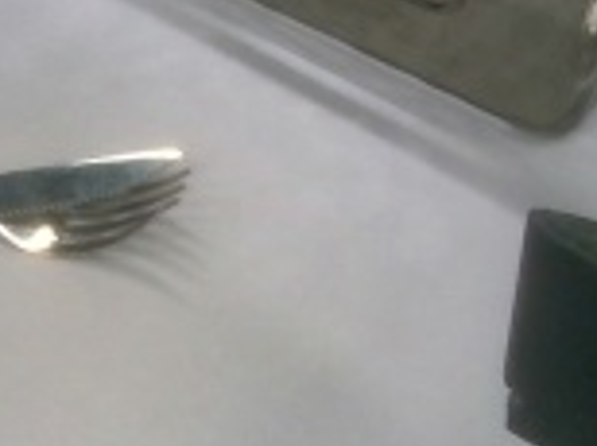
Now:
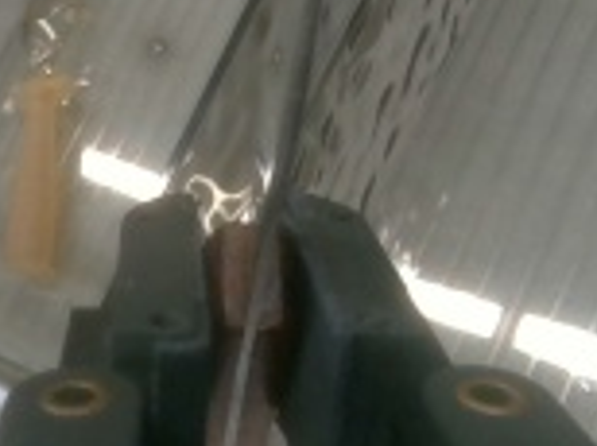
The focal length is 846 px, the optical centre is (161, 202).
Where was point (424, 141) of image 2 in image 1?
out of view
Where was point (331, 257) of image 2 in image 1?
on the gripper
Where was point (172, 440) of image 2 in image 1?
on the gripper
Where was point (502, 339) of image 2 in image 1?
out of view
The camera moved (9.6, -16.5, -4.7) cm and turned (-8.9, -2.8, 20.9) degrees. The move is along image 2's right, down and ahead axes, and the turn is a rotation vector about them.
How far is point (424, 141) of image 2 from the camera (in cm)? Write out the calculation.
Match in image 1: out of view, so can't triangulate
Depth by eye ≈ 26.8 cm
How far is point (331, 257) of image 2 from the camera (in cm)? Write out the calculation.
Match in image 1: it moves with the camera, so can't triangulate
Depth by eye ≈ 8.6 cm
